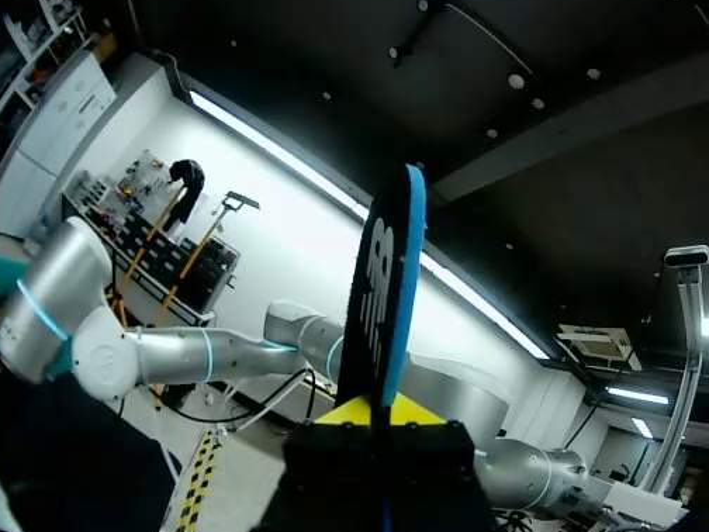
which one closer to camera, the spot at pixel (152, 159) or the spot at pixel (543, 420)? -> spot at pixel (152, 159)
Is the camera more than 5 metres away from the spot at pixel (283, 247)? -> no
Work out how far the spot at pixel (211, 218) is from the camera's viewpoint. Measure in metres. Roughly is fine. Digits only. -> 2.9
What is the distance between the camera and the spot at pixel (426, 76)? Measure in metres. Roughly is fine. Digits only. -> 2.1
